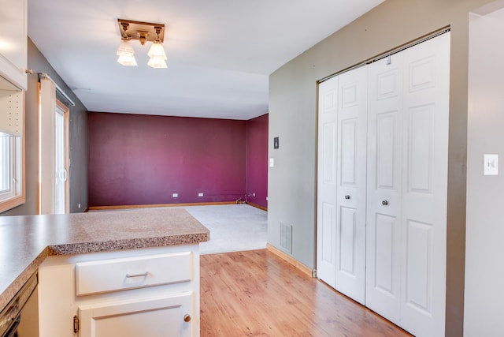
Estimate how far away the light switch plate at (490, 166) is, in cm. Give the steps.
Opposite edges: (490, 154), (490, 175)
Physical size ≈ 11.9 cm
Size in the image = 175 - 154 = 21 px
Focal length ≈ 310 px
Depth = focal length * physical size / size in the image = 310 * 11.9 / 21 = 175.7 cm
